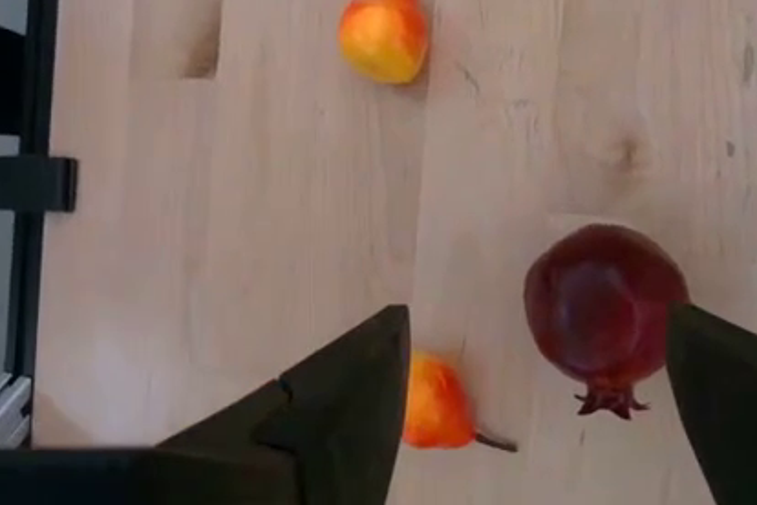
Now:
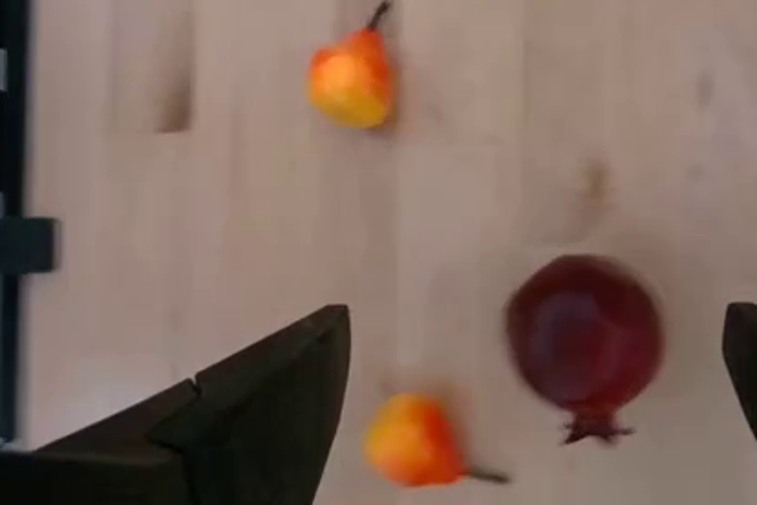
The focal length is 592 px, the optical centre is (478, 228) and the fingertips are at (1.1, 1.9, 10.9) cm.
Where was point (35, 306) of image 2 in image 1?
[51, 246]
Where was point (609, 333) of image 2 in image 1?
[631, 306]
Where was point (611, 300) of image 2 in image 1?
[635, 273]
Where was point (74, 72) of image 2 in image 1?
[97, 14]
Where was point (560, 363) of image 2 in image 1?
[580, 333]
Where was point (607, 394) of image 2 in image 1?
[625, 367]
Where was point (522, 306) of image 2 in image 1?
[544, 273]
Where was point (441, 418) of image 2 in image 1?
[453, 379]
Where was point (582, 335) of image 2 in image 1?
[604, 306]
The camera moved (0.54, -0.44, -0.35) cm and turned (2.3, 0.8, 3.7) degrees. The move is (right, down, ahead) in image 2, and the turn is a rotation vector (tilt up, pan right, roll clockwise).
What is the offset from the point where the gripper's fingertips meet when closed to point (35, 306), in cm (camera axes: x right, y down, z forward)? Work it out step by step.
In image 1: (51, 246)
Lens distortion: small
Corrected for the turn = (51, 246) rotated by (-2.3, -0.8, -3.7) degrees = (40, 298)
Parallax in y = 298 - 306 = -8 px, too small to triangulate
Depth by eye ≈ 26.7 cm
Right of the camera ≈ -20.2 cm
Down from the camera ≈ 3.6 cm
From the fingertips = (right, down, depth) - fingertips = (-20.2, 3.6, 26.7) - (1.1, 1.9, 10.9) = (-21.3, 1.7, 15.8) cm
Would the fingertips close on that exact spot? no
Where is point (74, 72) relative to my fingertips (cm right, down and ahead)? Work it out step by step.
In image 1: (97, 14)
Lens distortion: small, but the parallax is too slight for a reliable depth
Depth by eye ≈ 26.5 cm
Right of the camera ≈ -18.3 cm
Down from the camera ≈ -7.1 cm
From the fingertips = (right, down, depth) - fingertips = (-18.3, -7.1, 26.5) - (1.1, 1.9, 10.9) = (-19.4, -9.0, 15.6) cm
Would the fingertips close on that exact spot? no
